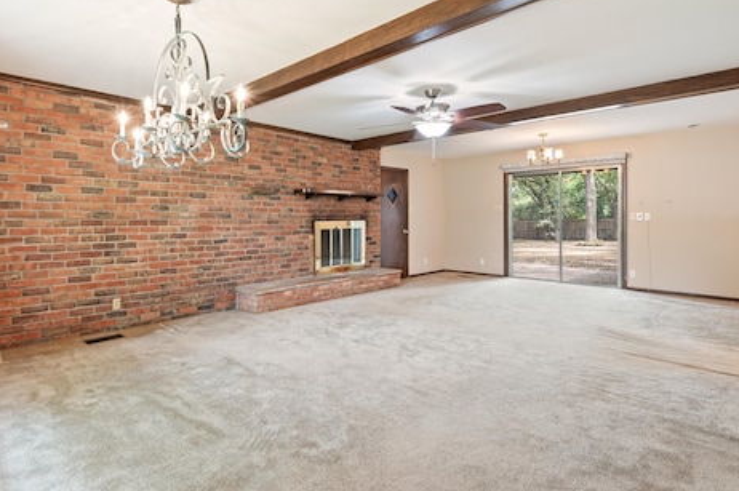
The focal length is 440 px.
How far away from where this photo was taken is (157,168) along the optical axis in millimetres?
4532

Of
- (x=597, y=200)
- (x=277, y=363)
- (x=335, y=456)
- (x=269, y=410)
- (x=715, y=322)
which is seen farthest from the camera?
(x=597, y=200)

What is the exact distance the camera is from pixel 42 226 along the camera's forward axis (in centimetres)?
374

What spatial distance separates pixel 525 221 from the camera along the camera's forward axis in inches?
360

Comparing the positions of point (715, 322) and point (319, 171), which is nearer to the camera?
point (715, 322)

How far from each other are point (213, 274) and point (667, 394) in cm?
433

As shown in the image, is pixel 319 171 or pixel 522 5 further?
pixel 319 171

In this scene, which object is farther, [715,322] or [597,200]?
[597,200]

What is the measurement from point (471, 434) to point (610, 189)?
6711 mm

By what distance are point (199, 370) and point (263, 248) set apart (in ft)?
8.76

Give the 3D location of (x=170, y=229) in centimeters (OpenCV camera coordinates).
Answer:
(-222, -18, 467)

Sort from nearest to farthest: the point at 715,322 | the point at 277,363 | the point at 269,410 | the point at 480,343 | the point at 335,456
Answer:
the point at 335,456 < the point at 269,410 < the point at 277,363 < the point at 480,343 < the point at 715,322

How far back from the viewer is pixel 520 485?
6.44 feet

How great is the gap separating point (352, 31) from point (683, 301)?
5.70 m

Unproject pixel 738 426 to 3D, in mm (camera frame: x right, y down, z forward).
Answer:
(1951, 960, 2589)

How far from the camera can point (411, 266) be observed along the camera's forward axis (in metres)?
8.40

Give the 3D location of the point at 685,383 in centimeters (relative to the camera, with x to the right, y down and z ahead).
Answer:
(209, 91, 320)

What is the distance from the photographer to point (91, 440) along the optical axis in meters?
2.15

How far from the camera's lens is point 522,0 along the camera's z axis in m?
2.34

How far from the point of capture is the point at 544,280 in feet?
25.7

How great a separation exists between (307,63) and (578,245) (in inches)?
345

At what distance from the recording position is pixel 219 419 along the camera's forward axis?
243cm

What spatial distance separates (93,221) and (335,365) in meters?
2.78
